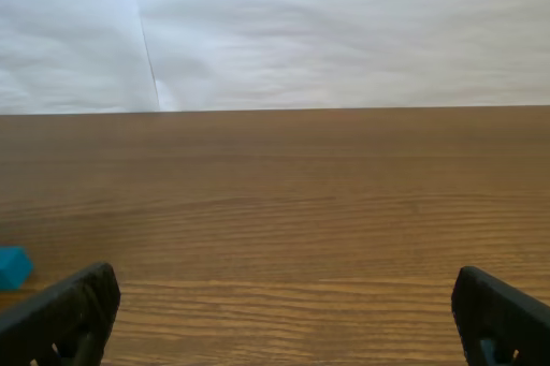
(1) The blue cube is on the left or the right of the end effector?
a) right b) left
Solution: b
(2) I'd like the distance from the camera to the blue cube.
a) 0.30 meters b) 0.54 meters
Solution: a
